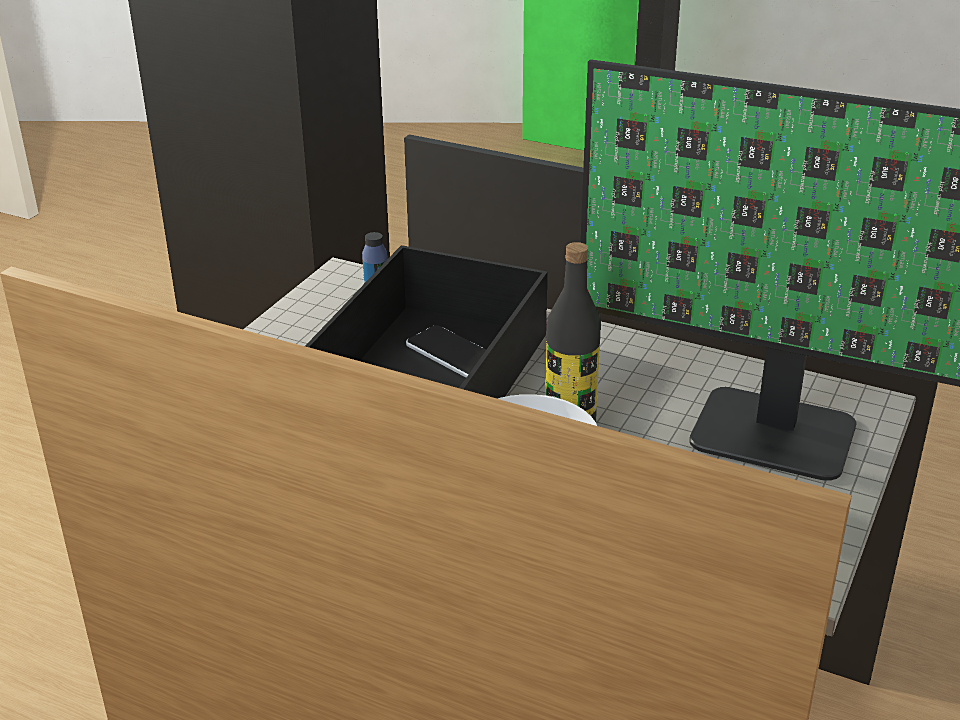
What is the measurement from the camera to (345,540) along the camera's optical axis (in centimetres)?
156.9

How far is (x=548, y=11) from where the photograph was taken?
4808 millimetres

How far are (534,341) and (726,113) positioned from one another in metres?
0.552

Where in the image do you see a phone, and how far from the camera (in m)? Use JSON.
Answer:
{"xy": [447, 349], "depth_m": 2.052}

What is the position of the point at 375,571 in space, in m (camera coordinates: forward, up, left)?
(1.573, -0.263, 0.130)

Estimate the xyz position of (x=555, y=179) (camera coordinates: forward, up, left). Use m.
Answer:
(2.402, 0.343, -0.143)

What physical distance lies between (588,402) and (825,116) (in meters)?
0.517

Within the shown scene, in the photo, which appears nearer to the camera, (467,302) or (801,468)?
(801,468)

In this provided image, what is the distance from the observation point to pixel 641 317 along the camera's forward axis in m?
1.852

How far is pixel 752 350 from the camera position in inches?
94.23

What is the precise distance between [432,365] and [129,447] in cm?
53.5

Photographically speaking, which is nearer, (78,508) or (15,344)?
(78,508)

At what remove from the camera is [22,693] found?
266.8 centimetres

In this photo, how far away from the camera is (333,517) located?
1.558 meters

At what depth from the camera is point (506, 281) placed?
6.808ft

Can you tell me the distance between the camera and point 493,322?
2.127m

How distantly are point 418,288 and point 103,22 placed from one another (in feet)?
11.502

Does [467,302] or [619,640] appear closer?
[619,640]
